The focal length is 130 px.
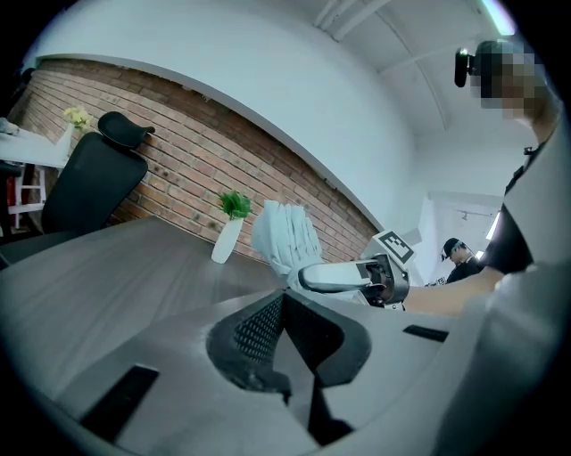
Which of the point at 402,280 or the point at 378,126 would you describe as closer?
the point at 402,280

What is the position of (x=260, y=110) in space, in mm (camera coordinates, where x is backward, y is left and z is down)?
(-537, 120, -562)

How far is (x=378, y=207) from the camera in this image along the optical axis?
40.05 inches

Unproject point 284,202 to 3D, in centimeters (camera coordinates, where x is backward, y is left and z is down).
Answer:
(-81.4, 0.9, -14.0)

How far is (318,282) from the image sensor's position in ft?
0.408

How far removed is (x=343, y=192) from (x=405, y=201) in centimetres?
100.3

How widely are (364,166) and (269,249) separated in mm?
1032

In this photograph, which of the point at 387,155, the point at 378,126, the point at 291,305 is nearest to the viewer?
the point at 291,305

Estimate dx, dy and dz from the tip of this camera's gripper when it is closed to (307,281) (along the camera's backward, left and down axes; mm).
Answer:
(-16, -13, 2)

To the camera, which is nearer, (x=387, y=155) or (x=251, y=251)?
(x=251, y=251)

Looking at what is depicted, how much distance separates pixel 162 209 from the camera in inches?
21.51

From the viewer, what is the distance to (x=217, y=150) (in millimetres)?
610

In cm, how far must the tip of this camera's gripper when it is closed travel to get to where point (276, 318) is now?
3.0

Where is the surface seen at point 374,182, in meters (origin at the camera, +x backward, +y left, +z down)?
(-0.941, -0.711, -0.349)

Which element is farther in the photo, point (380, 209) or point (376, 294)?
point (380, 209)

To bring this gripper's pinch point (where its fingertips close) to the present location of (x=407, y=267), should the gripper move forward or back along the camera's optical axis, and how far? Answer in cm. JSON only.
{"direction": "forward", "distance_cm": 2.3}

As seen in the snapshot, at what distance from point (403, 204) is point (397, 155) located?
1.800ft

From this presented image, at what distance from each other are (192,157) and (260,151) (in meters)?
0.371

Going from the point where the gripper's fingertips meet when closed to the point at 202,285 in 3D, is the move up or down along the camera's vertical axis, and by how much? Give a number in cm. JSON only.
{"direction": "down", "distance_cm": 11.6}

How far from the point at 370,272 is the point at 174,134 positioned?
0.943 m

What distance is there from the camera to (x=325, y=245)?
3.313 ft

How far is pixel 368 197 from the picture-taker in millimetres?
932

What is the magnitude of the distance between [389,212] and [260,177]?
47.79 inches

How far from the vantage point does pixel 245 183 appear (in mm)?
703

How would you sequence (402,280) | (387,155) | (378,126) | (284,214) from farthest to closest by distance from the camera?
(387,155) → (378,126) → (284,214) → (402,280)

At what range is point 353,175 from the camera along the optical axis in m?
0.835

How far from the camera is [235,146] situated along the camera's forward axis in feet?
2.109
